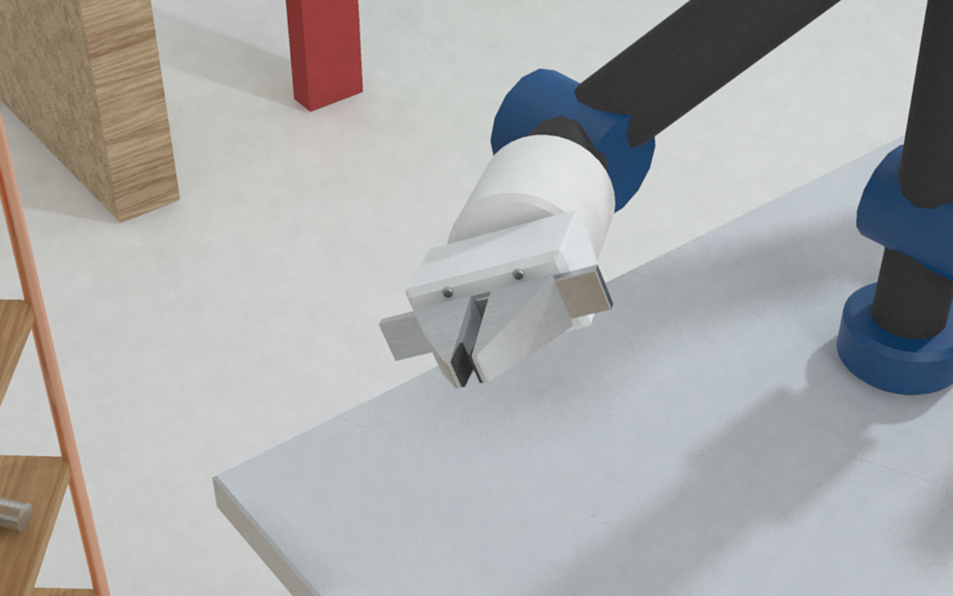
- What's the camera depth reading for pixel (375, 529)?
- 86.1 cm
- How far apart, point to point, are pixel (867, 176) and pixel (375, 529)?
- 49.8 cm
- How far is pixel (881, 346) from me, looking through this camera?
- 93.3 cm
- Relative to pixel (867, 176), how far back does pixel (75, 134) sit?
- 138.0 cm
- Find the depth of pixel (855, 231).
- 108.3 cm
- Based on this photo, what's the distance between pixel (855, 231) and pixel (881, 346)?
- 17.0 cm
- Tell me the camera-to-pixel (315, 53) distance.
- 271.3 cm
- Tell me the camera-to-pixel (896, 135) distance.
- 272.6 cm
